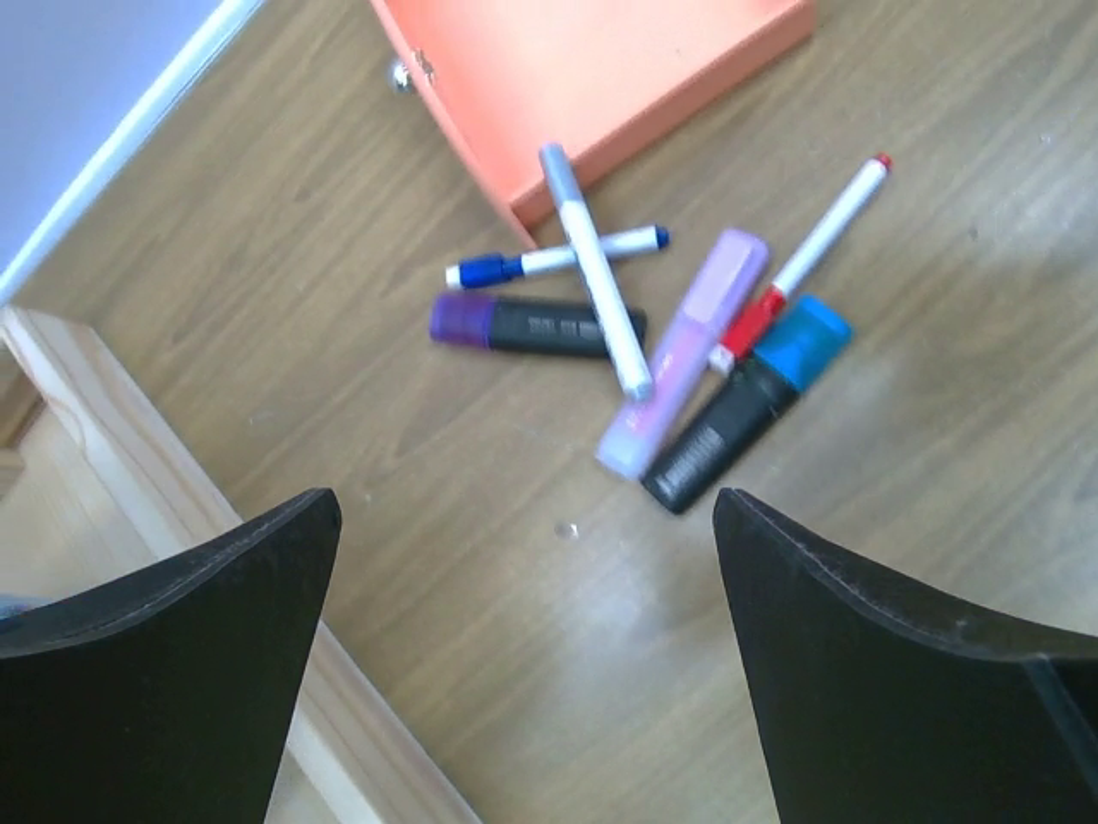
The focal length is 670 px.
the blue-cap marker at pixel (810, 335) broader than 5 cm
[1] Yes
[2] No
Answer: [2]
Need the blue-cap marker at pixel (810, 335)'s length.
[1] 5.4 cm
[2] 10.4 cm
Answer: [2]
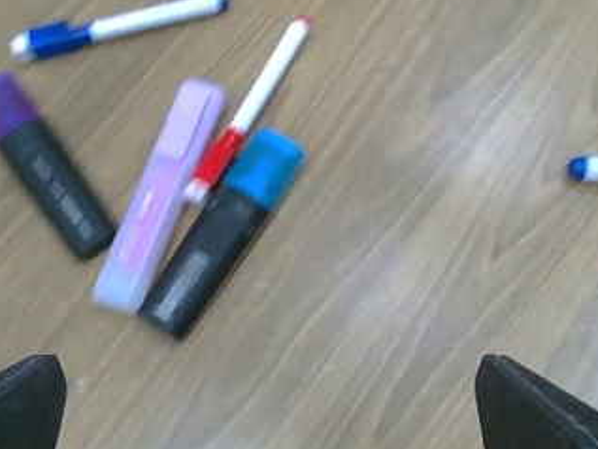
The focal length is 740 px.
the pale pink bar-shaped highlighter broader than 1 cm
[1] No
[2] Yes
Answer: [2]
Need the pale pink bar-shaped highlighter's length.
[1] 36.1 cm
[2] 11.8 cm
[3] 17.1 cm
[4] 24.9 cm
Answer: [2]
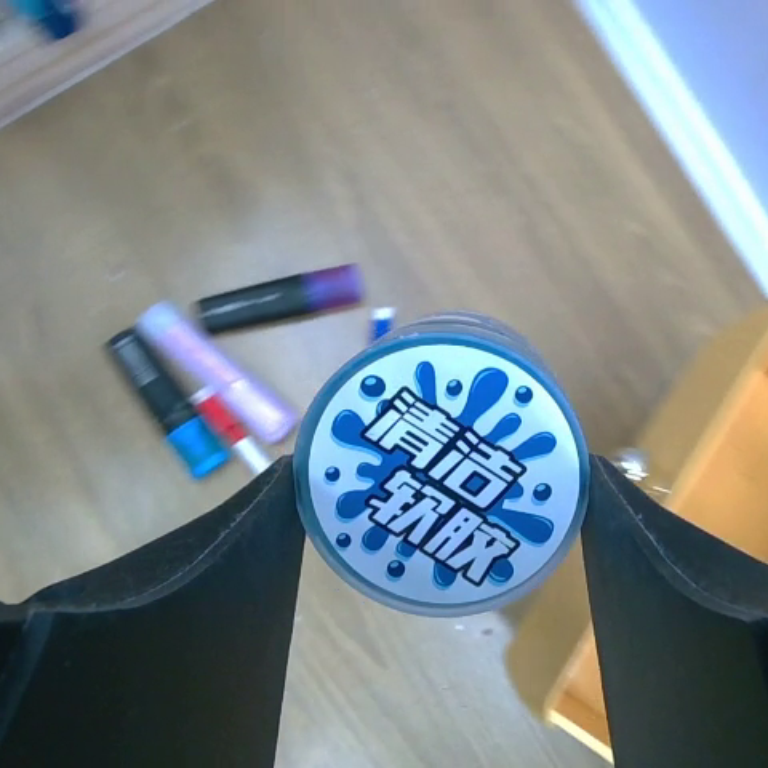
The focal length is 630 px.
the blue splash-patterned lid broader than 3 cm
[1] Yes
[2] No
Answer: [1]
